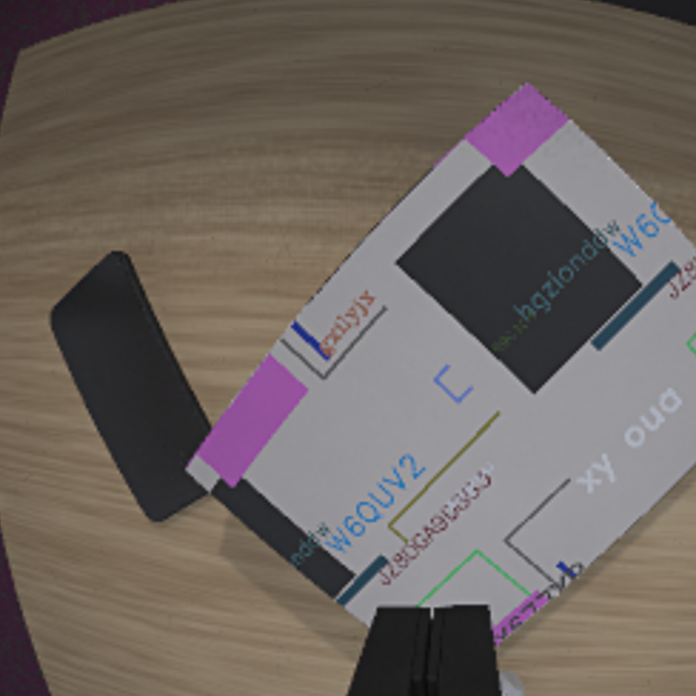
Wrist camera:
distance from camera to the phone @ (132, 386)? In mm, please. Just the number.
291
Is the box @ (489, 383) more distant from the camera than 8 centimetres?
Yep.
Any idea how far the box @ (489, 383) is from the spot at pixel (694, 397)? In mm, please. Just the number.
79
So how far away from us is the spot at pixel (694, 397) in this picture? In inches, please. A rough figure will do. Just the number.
6
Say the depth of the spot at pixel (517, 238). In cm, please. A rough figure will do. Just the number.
18
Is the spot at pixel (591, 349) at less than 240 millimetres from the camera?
Yep.
